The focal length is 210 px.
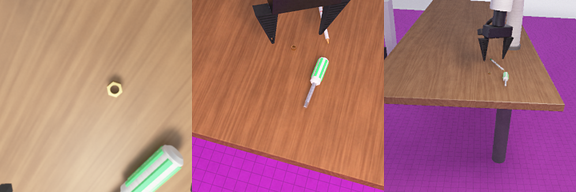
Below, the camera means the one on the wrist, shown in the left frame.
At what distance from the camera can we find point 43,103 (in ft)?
0.530

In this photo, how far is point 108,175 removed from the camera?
177 mm

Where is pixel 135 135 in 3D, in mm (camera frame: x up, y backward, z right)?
(-30, -163, 31)

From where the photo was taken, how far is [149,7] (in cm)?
13.4

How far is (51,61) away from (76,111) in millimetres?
40

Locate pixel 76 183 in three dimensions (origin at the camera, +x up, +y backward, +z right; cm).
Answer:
(-7.7, -18.3, -1.7)

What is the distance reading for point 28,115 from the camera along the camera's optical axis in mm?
166

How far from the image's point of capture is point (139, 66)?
14.6cm

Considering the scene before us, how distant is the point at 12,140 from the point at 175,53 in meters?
0.140

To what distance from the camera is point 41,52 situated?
0.149 metres

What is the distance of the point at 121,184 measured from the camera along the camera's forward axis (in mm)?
179

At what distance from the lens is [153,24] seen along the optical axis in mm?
137

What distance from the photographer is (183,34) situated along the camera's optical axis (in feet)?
0.450

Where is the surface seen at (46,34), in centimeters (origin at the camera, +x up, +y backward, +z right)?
(4.0, -14.5, -3.3)
